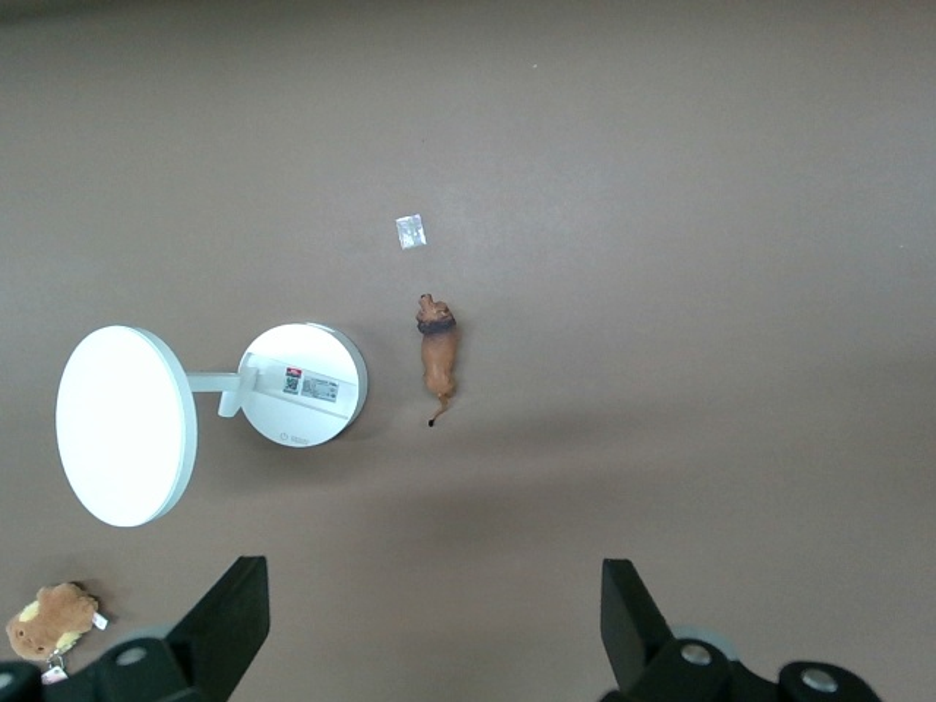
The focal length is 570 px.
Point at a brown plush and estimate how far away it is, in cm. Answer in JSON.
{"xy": [53, 622], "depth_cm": 56.2}
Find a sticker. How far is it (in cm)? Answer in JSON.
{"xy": [294, 373], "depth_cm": 53.4}
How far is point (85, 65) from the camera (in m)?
0.548
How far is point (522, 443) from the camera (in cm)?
56.3
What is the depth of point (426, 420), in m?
0.565
